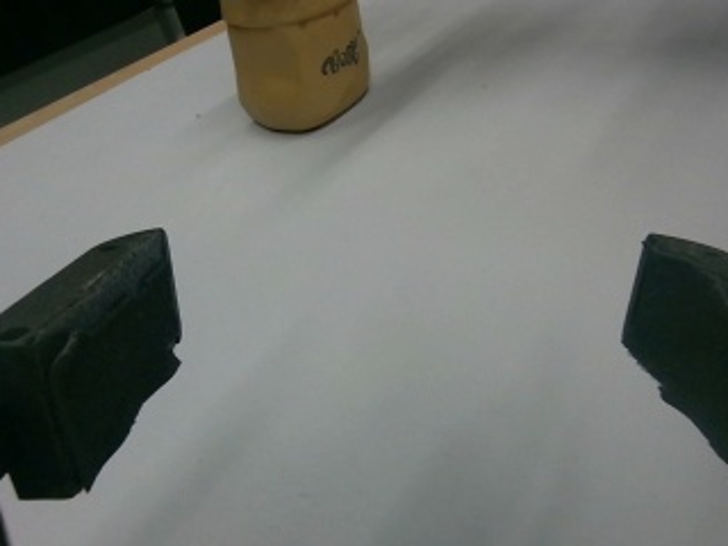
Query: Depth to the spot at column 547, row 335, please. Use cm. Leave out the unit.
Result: 16.6
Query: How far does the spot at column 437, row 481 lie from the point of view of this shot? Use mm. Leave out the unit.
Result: 137
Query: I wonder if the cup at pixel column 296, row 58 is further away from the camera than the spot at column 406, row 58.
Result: No.
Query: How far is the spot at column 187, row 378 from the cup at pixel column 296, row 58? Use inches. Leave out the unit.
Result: 7.0
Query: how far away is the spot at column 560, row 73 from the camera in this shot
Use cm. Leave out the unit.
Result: 29.7
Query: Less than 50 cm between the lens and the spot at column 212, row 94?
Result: Yes.
